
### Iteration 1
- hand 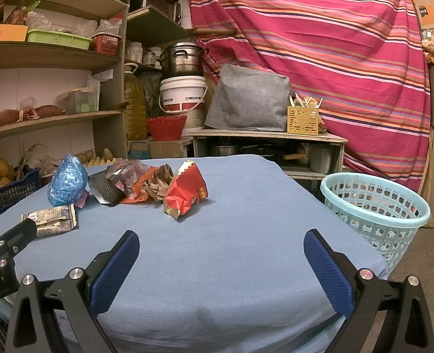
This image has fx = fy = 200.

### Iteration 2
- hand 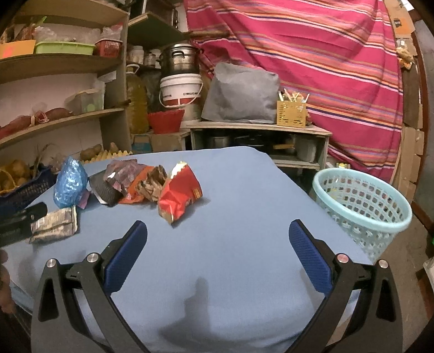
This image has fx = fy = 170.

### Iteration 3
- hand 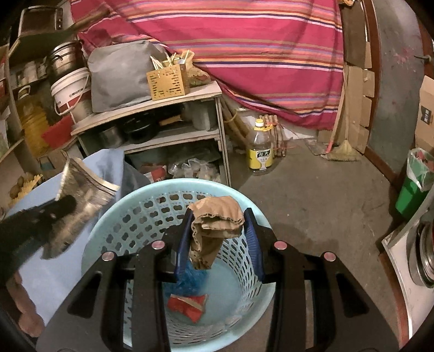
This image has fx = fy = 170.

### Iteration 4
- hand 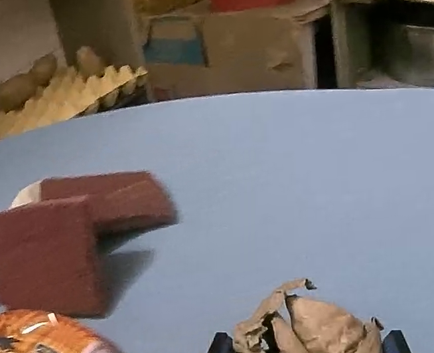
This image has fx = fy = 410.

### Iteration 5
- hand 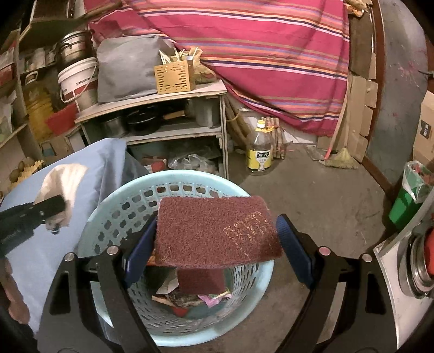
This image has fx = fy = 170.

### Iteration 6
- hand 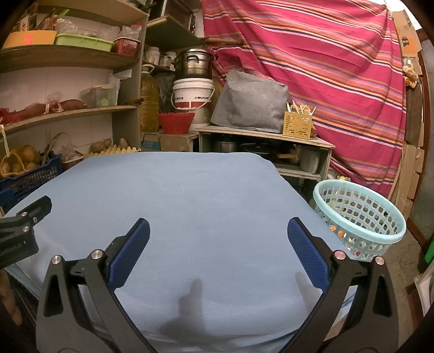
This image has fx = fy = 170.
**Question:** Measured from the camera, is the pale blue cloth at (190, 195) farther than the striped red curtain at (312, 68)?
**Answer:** no

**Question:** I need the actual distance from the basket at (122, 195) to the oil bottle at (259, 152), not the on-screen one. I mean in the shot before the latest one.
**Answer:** 81.2 centimetres

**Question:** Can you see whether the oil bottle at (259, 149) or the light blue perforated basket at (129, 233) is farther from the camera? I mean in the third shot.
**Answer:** the oil bottle

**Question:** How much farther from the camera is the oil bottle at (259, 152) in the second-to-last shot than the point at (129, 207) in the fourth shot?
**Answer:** 67.2 centimetres

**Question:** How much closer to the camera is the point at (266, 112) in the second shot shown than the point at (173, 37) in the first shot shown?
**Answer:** 33.5 centimetres

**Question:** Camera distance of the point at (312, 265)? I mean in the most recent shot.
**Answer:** 6.7 centimetres

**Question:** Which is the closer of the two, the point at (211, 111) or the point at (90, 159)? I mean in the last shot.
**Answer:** the point at (90, 159)

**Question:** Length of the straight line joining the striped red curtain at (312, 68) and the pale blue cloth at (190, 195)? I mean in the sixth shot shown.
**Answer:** 122.7 centimetres

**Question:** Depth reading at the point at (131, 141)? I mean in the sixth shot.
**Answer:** 92.9 centimetres

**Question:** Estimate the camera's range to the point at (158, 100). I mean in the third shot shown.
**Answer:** 62.6 centimetres

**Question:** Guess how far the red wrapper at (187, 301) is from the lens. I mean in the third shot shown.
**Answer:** 25.5 centimetres

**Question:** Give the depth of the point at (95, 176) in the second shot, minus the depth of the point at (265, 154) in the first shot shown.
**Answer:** -67.8 centimetres

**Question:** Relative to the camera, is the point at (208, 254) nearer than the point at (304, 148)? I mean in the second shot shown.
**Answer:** yes

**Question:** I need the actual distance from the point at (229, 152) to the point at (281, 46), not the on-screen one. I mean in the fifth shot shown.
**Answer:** 79.9 centimetres

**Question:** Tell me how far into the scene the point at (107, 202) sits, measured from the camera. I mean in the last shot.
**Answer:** 27.4 centimetres

